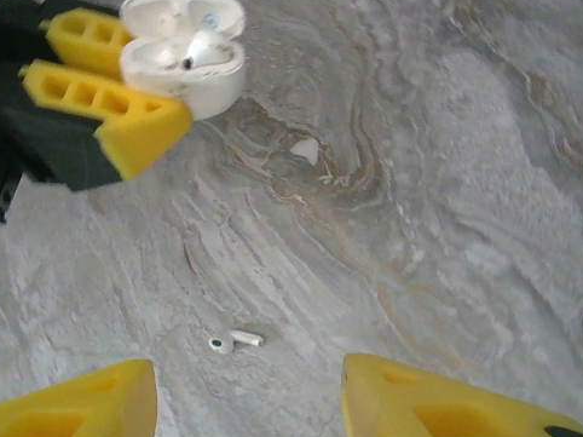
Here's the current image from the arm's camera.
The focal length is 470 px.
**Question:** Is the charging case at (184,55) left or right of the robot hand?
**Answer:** left

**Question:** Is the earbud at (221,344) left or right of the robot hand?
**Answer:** left

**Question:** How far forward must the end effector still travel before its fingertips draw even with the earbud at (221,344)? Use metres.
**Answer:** 0.151 m

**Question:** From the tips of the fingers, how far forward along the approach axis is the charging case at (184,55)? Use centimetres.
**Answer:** 11.0 cm

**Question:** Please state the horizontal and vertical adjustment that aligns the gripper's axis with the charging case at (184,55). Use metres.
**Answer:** 0.023 m to the left and 0.044 m up

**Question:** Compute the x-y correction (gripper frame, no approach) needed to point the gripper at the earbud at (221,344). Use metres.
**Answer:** 0.015 m to the left and 0.133 m down

